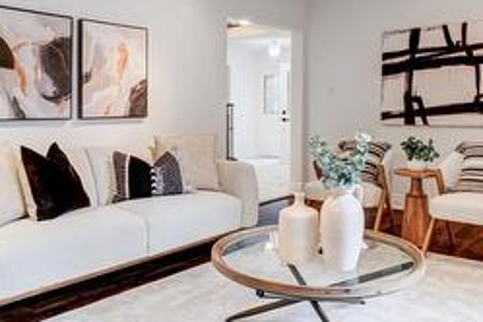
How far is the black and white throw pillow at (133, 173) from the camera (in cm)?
341.6
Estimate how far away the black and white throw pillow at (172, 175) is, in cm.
353.7
